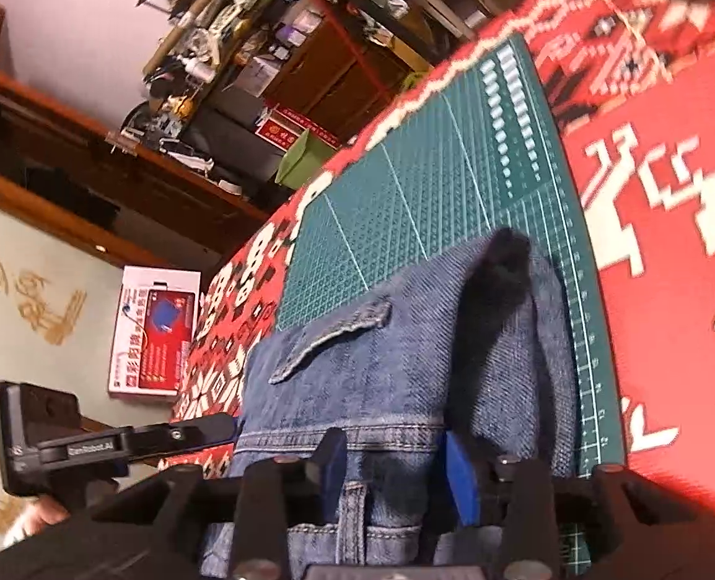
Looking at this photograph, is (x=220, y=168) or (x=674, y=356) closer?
(x=674, y=356)

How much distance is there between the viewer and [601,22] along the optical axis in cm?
23.5

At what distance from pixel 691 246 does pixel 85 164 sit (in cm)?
311.8

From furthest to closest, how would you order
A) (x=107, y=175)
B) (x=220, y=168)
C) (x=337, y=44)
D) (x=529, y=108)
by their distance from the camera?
(x=107, y=175) → (x=220, y=168) → (x=337, y=44) → (x=529, y=108)

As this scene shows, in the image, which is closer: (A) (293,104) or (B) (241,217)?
(A) (293,104)

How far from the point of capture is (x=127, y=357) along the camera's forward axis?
1.56 metres

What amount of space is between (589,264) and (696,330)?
5.8cm

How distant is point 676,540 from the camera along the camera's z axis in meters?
0.05

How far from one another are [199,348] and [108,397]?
1.20 meters

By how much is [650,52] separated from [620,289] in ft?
0.48

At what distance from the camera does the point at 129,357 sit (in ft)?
5.14

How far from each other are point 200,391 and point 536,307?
0.49 meters

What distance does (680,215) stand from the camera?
146mm

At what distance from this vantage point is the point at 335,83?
1.75 metres

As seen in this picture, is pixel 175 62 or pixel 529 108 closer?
pixel 529 108

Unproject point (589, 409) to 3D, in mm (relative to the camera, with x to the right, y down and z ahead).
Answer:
(82, 42, 145)

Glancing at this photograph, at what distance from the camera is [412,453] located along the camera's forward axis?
0.444 feet

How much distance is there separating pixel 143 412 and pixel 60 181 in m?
1.95

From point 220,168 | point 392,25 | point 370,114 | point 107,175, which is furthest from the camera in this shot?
point 107,175

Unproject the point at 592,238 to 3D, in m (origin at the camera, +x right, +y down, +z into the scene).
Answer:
(0.100, -0.024, 0.180)

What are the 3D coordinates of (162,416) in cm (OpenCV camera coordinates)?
(-77.9, 48.4, 166.5)

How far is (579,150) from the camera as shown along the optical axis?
0.21 meters

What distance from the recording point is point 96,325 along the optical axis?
1.64m
